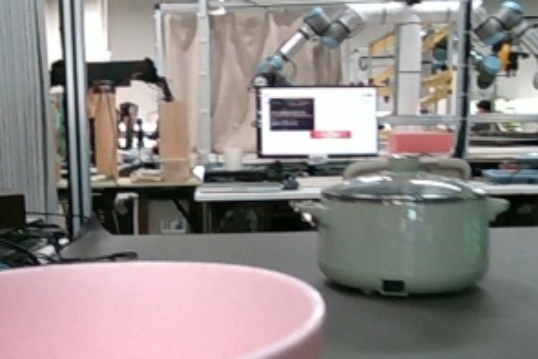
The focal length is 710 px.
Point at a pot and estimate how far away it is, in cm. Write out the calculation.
Position in the image: (405, 226)
Edge pixels: (319, 230), (490, 220)
Size in pixels = sqrt((490 - 319)^2 + (230 - 220)^2) = 171 px
Physical size: about 23.4 cm
Depth = focal length * physical size / size in pixels = 710 * 23.4 / 171 = 97.2 cm
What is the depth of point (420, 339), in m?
0.792
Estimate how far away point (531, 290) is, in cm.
100.5
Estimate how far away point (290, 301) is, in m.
0.121
